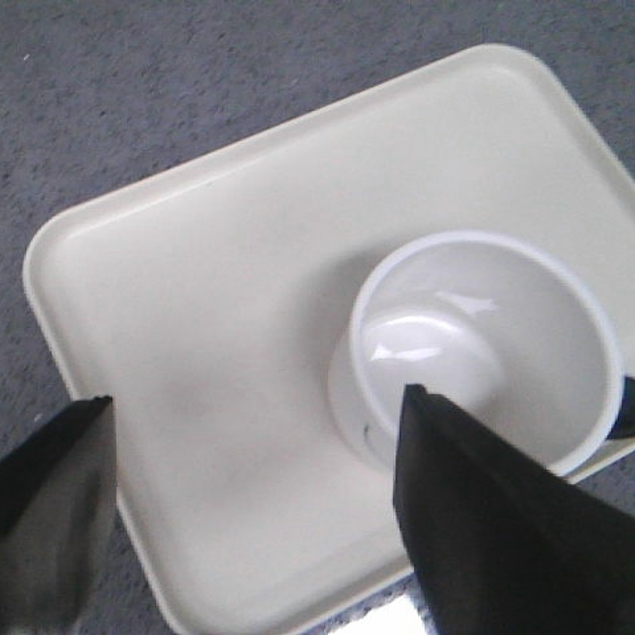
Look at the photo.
Align with the white mug at (470, 314): left or right?
Answer: right
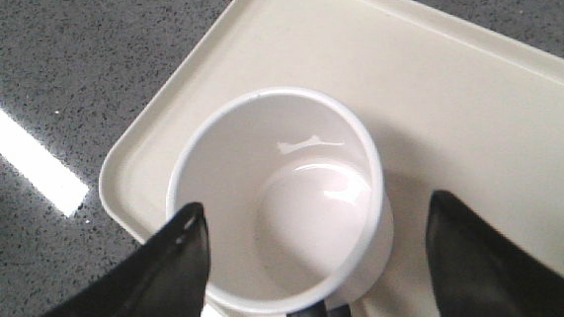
Align with the white mug at (282, 167): left or right?
Answer: left
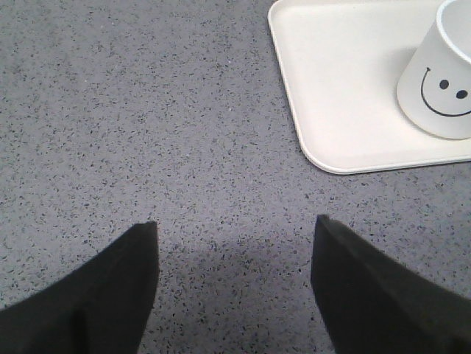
Align with the white mug at (434, 86): left or right?
Answer: right
